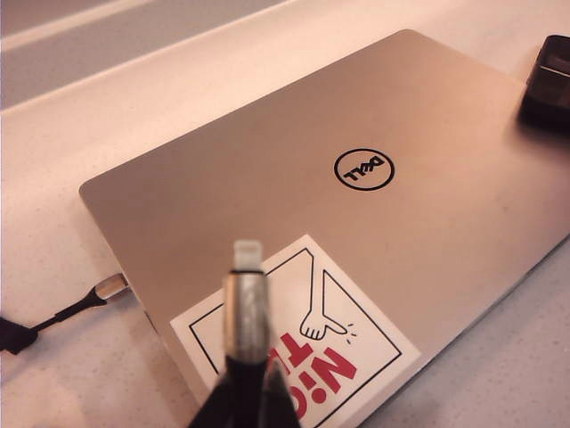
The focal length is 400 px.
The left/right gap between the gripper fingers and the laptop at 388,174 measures 7 cm to the right.
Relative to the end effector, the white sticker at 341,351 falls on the right.
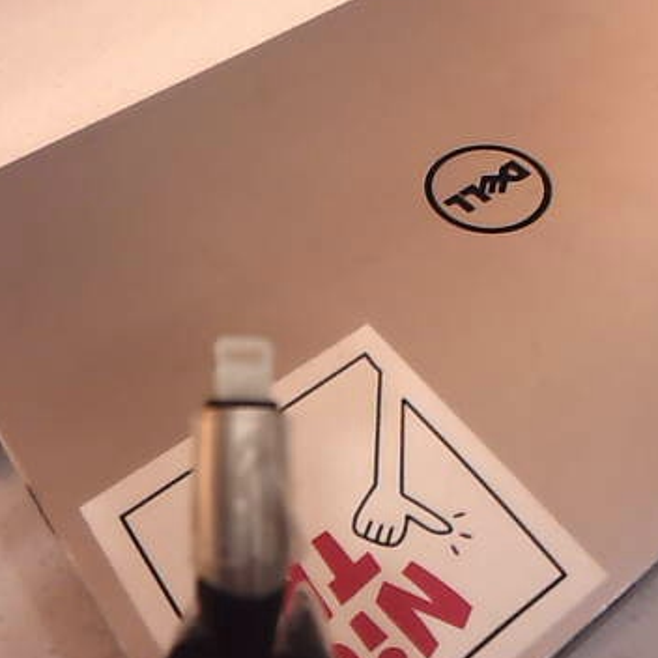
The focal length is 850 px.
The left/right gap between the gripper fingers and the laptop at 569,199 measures 8 cm to the right.
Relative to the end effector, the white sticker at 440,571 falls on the right.
